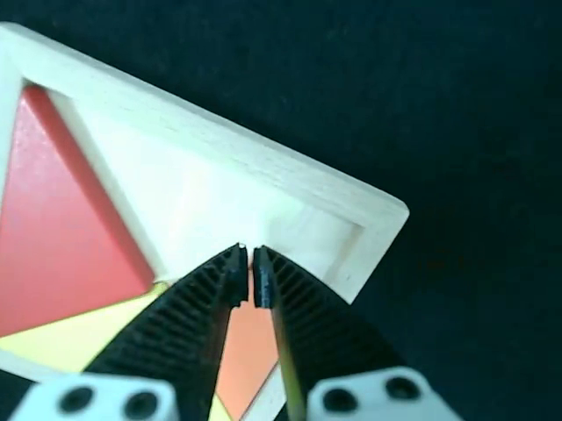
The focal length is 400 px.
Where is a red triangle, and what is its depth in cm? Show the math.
Location: (61, 211)
Endpoints: (18, 106), (79, 312)
Size in the image = √((79 - 18)² + (312 - 106)²) = 215 px
True size ≈ 7.5 cm
Depth = focal length × true size / size in the image = 400 × 7.5 / 215 = 14.0 cm
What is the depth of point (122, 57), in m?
0.11
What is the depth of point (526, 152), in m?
0.12
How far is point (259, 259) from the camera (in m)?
0.12
